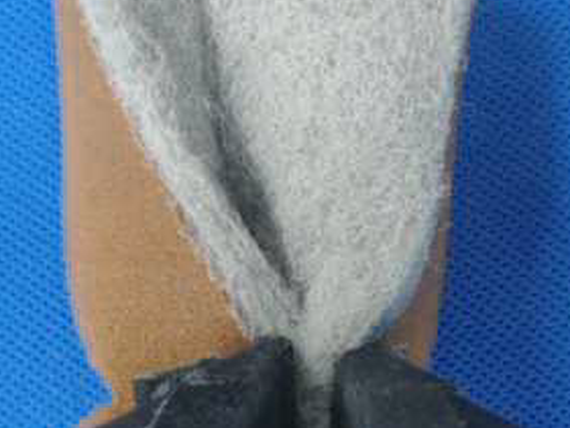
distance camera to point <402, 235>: 158 mm
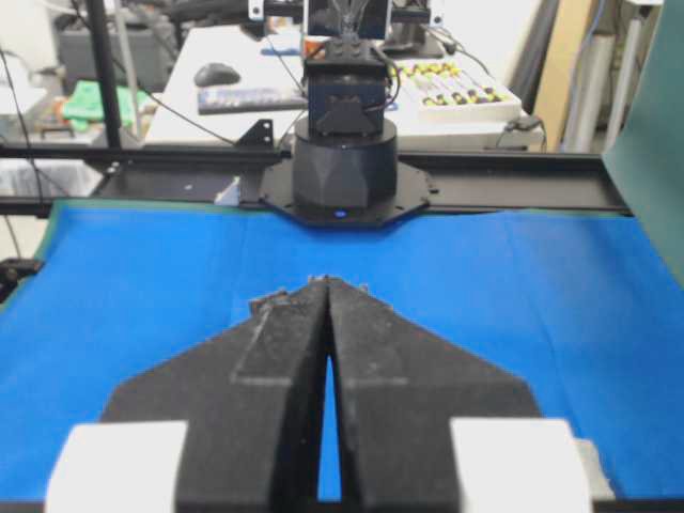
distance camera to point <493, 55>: 2810 mm
